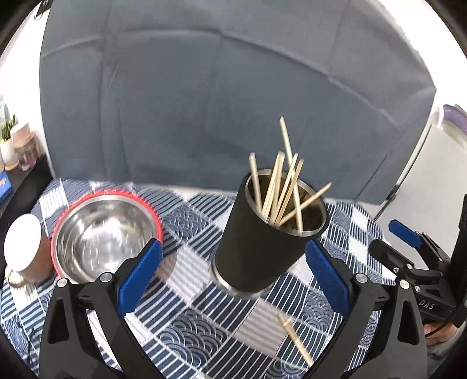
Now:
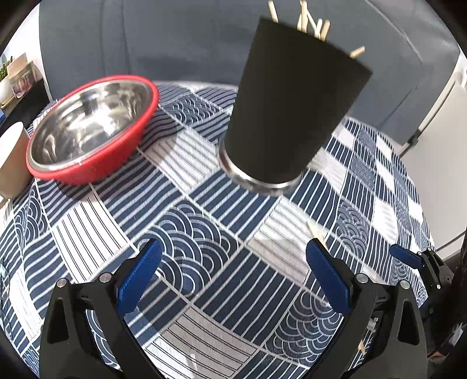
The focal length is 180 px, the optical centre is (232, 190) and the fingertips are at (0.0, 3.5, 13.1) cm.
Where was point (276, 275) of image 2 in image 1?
[254, 352]
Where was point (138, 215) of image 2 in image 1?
[157, 317]
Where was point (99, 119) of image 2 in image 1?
[110, 230]
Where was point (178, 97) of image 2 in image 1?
[174, 207]
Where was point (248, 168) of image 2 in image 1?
[233, 280]
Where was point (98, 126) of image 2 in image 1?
[110, 237]
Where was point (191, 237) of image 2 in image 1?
[195, 333]
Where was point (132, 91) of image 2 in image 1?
[136, 211]
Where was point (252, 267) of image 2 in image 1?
[237, 349]
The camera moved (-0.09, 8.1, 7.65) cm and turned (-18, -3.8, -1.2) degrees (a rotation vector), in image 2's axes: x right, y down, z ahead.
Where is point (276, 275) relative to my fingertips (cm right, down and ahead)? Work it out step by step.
Match in image 1: (254, 352)
Lens distortion: too large to triangulate
Estimated depth: about 15.3 cm
Right of the camera: about 4.1 cm
Down from the camera: about 8.0 cm
Offset = (right, down, depth) - fingertips = (4.1, 8.0, 15.3) - (0.0, 3.5, 13.1) = (4.1, 4.5, 2.2) cm
Would the fingertips close on that exact spot? no
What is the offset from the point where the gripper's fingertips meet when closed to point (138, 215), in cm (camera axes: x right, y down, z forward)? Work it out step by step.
Match in image 1: (157, 317)
Lens distortion: too large to triangulate
Estimated depth: about 15.5 cm
Right of the camera: about -9.0 cm
Down from the camera: about 2.4 cm
Offset = (right, down, depth) - fingertips = (-9.0, 2.4, 15.5) - (0.0, 3.5, 13.1) = (-9.0, -1.1, 2.4) cm
Would the fingertips close on that exact spot? no
